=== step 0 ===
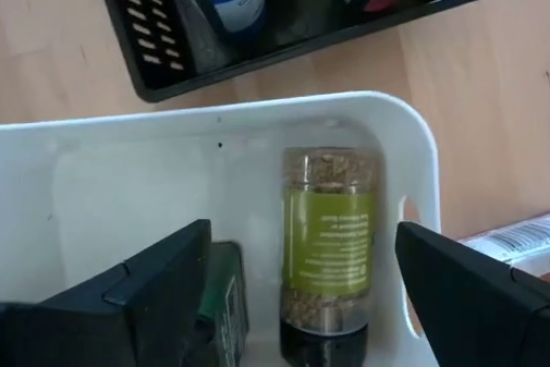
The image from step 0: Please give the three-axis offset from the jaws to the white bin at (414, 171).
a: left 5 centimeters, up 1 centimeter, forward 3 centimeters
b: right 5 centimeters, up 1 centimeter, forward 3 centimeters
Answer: b
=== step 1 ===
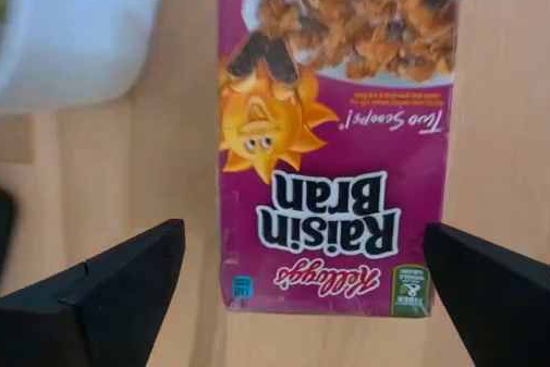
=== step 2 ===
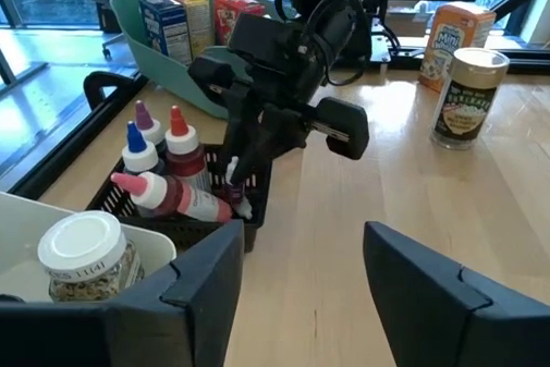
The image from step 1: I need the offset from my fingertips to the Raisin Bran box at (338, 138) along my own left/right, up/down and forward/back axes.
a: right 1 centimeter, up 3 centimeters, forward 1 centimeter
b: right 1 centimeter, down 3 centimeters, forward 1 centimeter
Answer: a
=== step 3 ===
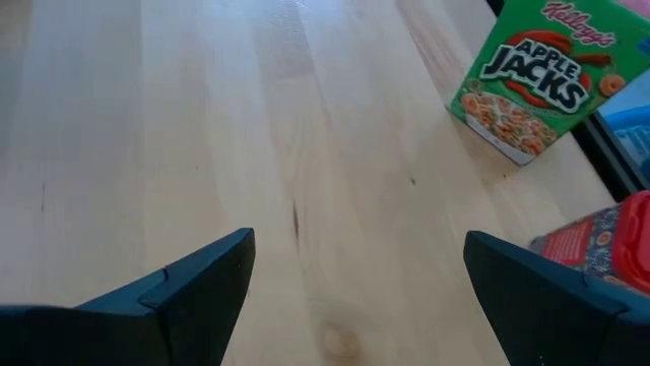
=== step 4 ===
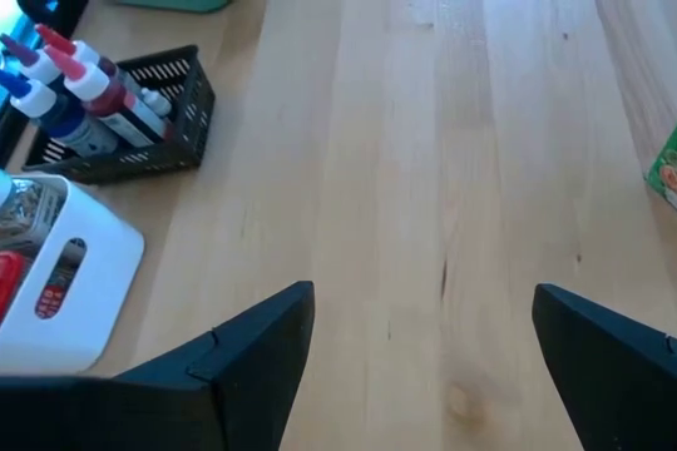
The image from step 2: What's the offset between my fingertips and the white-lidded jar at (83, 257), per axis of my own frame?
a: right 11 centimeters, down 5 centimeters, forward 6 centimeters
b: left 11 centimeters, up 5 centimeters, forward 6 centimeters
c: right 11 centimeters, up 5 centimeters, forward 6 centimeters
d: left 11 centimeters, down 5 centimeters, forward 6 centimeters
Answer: d
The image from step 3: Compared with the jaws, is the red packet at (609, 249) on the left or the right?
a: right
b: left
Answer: a
